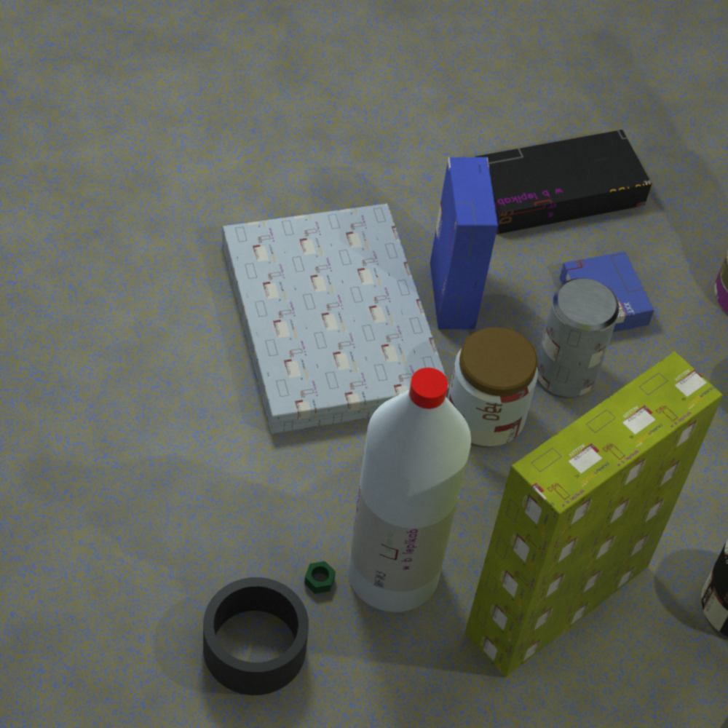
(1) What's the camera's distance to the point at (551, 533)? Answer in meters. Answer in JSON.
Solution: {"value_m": 1.35}
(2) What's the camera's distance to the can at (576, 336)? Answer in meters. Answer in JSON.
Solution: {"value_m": 1.66}
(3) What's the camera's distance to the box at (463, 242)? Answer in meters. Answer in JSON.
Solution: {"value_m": 1.67}
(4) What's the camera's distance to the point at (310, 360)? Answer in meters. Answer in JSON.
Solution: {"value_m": 1.71}
